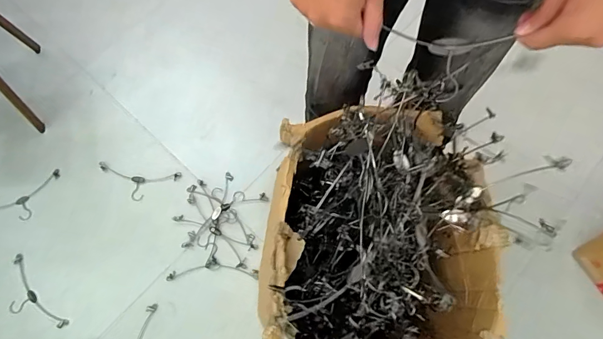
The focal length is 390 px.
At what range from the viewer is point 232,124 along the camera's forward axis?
1325 millimetres

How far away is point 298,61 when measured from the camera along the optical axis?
1410 mm

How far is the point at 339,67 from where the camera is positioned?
75.5 centimetres

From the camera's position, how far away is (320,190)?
0.76m

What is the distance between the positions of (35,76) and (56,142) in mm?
248

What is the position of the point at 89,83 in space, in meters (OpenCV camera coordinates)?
(-0.755, -0.307, 1.322)

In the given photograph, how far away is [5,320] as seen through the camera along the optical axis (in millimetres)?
1096

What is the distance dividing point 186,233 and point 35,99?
27.64 inches

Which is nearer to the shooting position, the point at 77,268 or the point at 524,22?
the point at 524,22

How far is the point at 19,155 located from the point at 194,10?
0.82 meters

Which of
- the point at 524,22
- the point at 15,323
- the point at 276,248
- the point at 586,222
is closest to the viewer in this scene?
the point at 524,22

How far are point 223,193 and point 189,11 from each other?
768 mm

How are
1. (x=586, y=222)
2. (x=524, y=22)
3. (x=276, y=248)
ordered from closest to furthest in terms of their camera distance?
(x=524, y=22)
(x=276, y=248)
(x=586, y=222)

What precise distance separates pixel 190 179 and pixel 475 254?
0.85 meters

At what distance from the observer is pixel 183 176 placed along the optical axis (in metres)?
1.24

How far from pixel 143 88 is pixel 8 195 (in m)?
0.55

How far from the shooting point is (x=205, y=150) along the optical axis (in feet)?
4.18

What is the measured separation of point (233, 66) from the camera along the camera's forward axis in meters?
1.42

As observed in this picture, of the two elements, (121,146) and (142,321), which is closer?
(142,321)

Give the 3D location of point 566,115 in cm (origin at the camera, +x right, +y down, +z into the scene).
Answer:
(94.7, -19.7, 149.6)

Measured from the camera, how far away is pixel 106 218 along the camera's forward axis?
1186 mm

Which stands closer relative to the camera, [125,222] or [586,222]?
[125,222]

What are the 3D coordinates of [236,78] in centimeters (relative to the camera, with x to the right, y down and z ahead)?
(-24.1, -33.4, 140.3)
